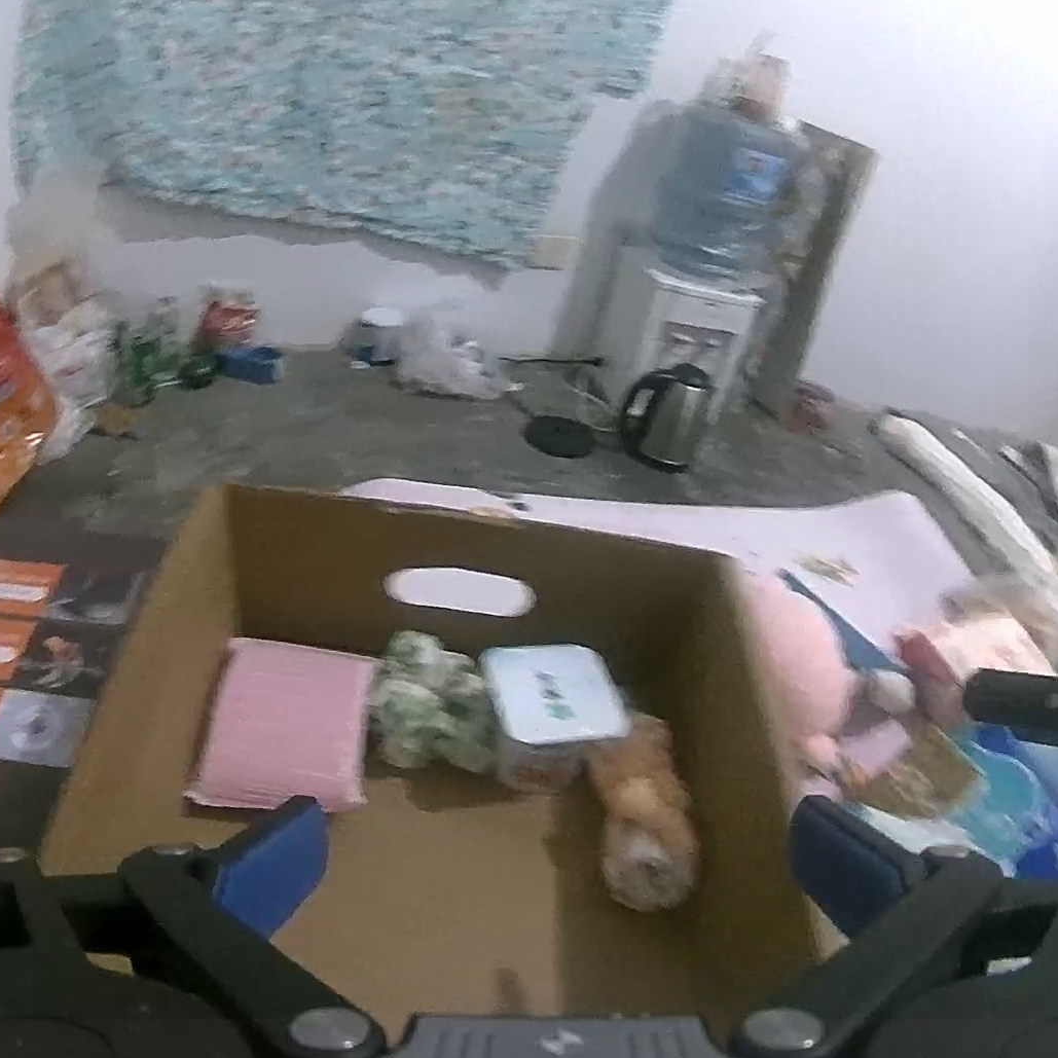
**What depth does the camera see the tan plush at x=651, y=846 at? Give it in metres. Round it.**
about 0.36 m

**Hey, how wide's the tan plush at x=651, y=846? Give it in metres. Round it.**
about 0.04 m

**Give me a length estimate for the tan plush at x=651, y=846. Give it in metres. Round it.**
about 0.10 m

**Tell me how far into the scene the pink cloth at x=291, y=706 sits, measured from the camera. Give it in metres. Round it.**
about 0.39 m

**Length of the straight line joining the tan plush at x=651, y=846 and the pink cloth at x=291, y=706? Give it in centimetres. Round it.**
about 20 cm

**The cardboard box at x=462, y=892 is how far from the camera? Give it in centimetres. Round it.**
about 36 cm

